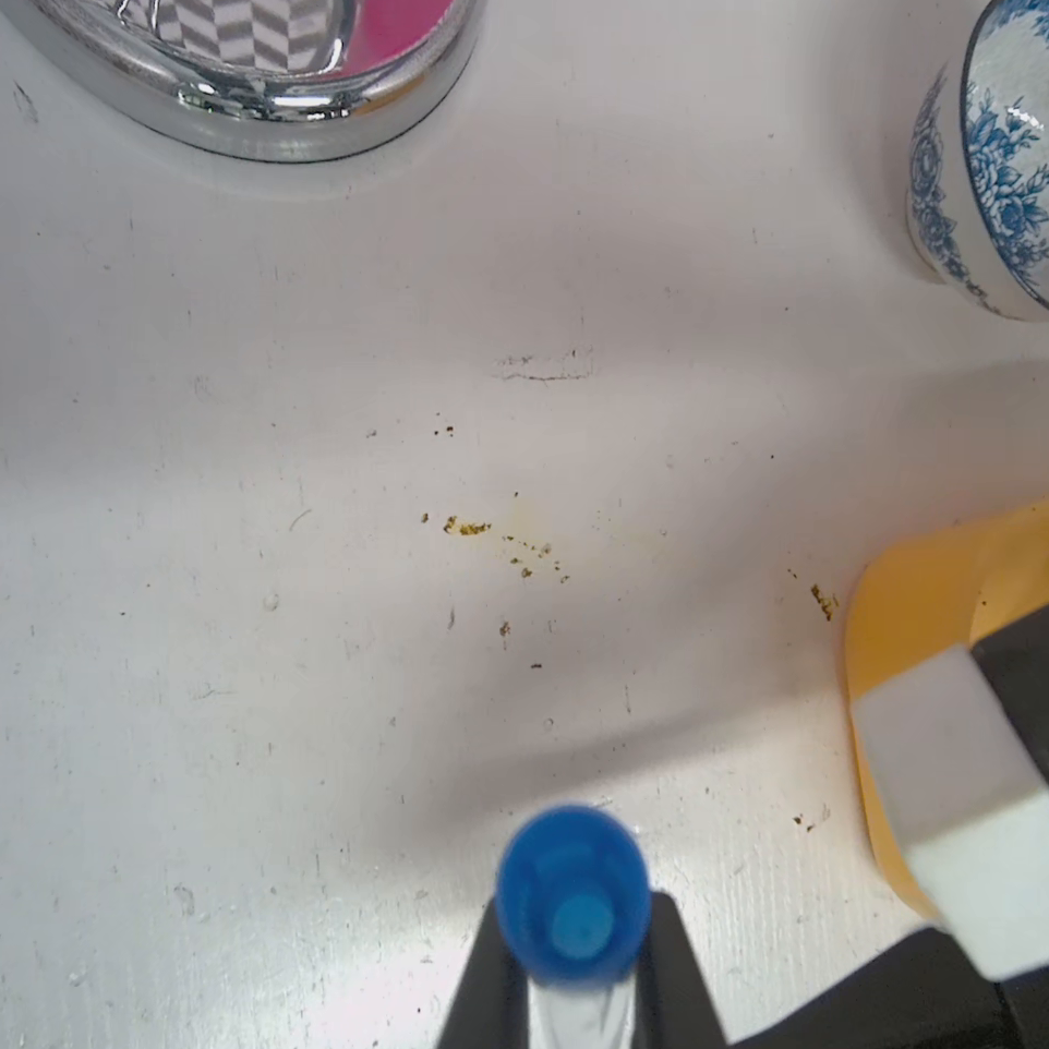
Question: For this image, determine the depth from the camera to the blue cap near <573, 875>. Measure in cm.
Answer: Close to 8.1 centimetres.

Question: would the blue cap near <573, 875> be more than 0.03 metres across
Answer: Nope.

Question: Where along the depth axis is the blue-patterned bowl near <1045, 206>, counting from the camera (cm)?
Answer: 32.8 centimetres or so.

